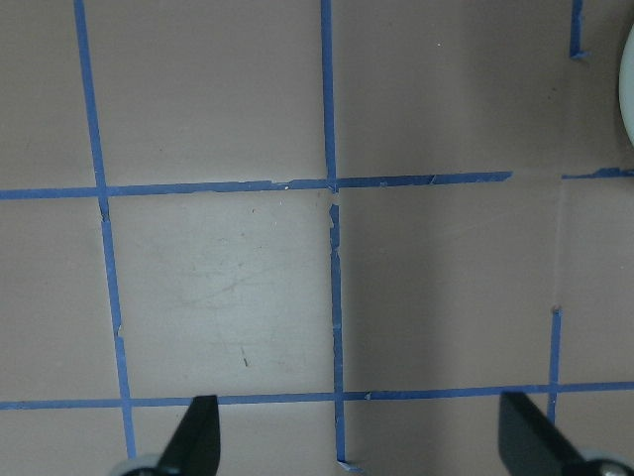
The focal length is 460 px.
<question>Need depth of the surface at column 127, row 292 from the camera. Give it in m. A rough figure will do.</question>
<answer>0.49 metres.</answer>
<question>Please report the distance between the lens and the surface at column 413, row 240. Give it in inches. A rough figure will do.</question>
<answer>19 inches.</answer>
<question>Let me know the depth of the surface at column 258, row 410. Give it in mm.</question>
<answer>519 millimetres.</answer>
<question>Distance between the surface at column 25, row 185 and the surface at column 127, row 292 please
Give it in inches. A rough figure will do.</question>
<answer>6 inches.</answer>
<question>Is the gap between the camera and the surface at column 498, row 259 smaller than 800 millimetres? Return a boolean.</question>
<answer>True</answer>
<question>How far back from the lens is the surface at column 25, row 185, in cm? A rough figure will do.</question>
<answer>47 centimetres.</answer>
